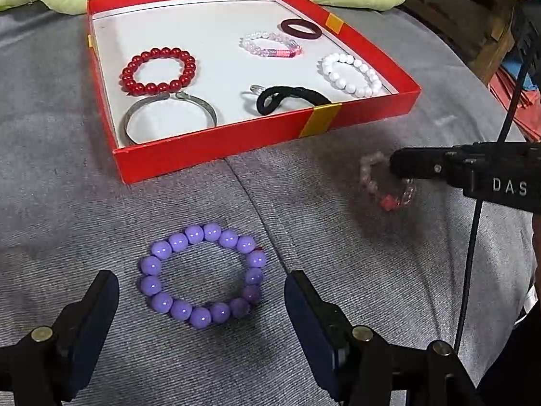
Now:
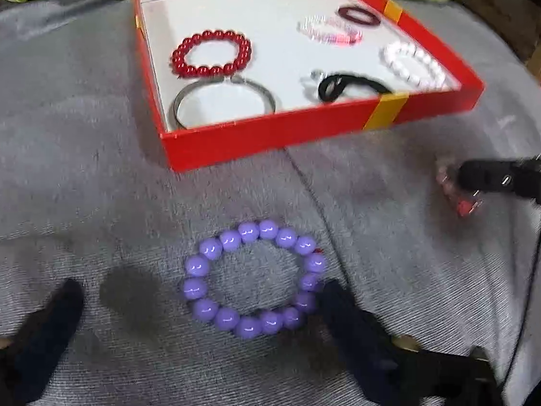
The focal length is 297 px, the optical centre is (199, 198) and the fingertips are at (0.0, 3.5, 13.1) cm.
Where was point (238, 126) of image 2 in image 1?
[183, 140]
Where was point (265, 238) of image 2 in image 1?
[209, 239]
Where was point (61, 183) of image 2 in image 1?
[23, 197]
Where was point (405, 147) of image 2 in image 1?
[339, 152]
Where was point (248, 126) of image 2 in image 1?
[192, 139]
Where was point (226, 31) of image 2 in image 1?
[172, 48]
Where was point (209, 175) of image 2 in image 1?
[158, 185]
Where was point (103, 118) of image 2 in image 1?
[60, 134]
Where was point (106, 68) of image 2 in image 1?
[60, 85]
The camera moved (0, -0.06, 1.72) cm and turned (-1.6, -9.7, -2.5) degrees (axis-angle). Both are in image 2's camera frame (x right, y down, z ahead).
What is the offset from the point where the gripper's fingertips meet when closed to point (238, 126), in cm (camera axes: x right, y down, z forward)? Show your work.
Match in image 1: (183, 140)
Lens distortion: small
With the camera's turn undone = (183, 140) rotated by (1.6, 9.7, 2.5) degrees = (236, 131)
Parallax in y = 131 − 126 = 5 px, too small to triangulate
Estimated depth ≈ 13.9 cm
Right of the camera ≈ 1.9 cm
Down from the camera ≈ -3.5 cm
From the fingertips = (right, down, depth) − fingertips = (1.9, -3.5, 13.9) − (0.0, 3.5, 13.1) = (1.9, -7.0, 0.8) cm
Between the fingers? no
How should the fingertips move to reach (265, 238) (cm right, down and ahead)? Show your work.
Match in image 1: (209, 239)
Lens distortion: small
With the camera's turn undone = (209, 239) rotated by (1.6, 9.7, 2.5) degrees = (258, 233)
Parallax in x = 258 − 265 = -7 px, too small to triangulate
Estimated depth ≈ 12.9 cm
Right of the camera = (x − centre x) × depth / focal length = (265 − 199) × 12.9 / 297 = 2.9 cm
Down from the camera = (y − centre y) × depth / focal length = (238 − 198) × 12.9 / 297 = 1.7 cm
From the fingertips = (right, down, depth) − fingertips = (2.9, 1.7, 12.9) − (0.0, 3.5, 13.1) = (2.9, -1.8, -0.2) cm
Between the fingers? maybe
